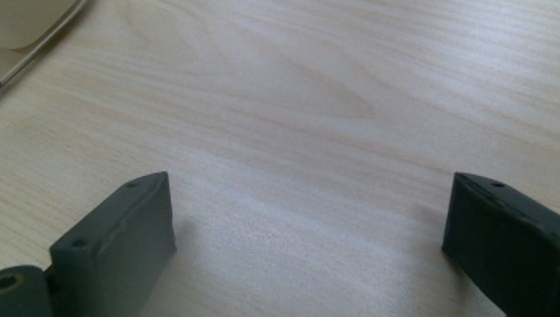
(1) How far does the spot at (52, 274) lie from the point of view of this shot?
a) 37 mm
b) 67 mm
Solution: b
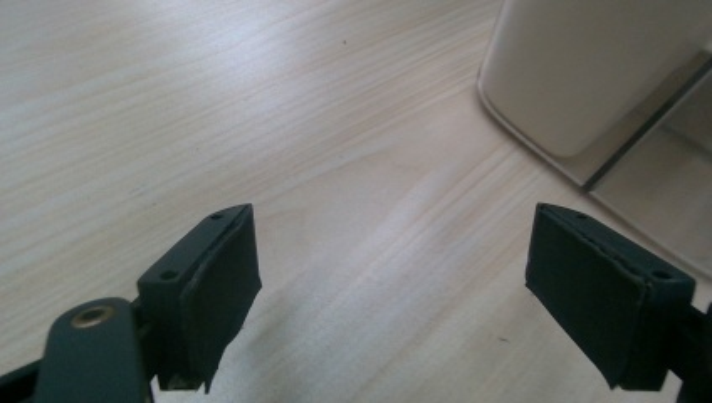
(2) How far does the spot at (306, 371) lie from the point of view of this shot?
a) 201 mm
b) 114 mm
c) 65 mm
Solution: b
